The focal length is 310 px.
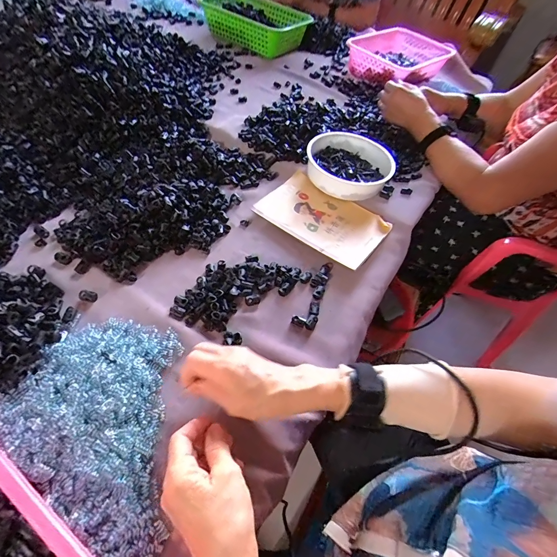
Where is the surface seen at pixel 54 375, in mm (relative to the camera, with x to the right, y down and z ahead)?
(-239, 103, 334)

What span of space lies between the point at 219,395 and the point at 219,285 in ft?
0.545

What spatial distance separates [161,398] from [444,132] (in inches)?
28.53

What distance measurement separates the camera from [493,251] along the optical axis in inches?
26.97

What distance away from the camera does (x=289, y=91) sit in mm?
805

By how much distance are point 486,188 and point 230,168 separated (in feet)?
1.728

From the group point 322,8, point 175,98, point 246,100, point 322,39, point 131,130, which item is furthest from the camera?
point 322,8

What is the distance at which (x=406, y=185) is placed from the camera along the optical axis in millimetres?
628

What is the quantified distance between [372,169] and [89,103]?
0.535 m

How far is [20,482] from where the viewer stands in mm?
239

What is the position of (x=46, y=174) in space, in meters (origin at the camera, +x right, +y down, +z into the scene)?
(-0.376, -0.168, 0.507)

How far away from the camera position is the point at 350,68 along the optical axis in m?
0.915

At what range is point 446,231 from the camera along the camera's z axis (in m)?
0.755

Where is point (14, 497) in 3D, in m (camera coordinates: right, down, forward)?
(-0.197, 0.164, 0.234)

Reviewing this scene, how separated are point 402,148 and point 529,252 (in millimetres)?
344

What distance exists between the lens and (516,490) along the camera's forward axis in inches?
9.28

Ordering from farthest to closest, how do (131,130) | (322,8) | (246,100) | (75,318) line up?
(322,8), (246,100), (131,130), (75,318)

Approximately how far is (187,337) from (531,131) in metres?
0.739

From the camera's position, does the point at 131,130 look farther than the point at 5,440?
Yes

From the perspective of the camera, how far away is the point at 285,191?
57.6 centimetres

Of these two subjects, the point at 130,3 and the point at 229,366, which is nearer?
the point at 229,366

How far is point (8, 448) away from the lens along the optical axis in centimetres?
29.3

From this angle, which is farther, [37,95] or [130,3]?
[130,3]
